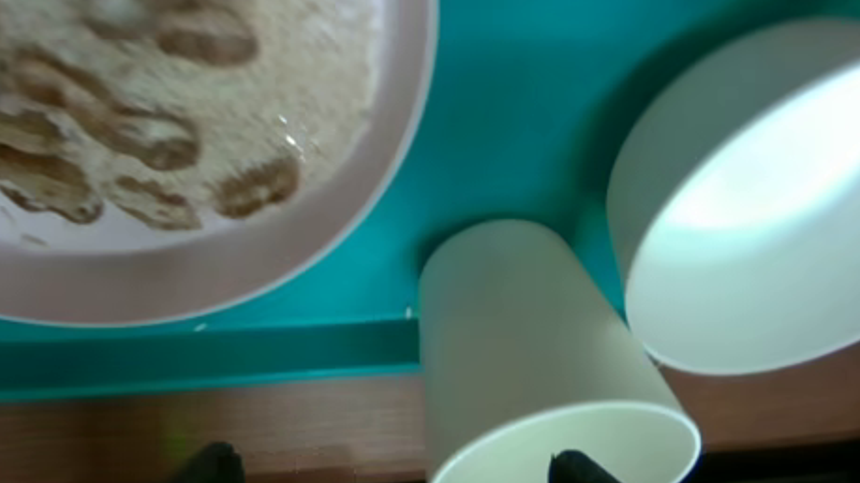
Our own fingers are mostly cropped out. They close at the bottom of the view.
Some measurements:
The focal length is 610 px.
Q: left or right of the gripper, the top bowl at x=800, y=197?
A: right
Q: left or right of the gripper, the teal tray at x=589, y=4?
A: right
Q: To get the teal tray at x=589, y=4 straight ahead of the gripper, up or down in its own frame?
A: up
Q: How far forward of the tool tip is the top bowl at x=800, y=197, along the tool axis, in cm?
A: 14.0cm
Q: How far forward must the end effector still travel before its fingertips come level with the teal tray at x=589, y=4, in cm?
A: 10.9cm
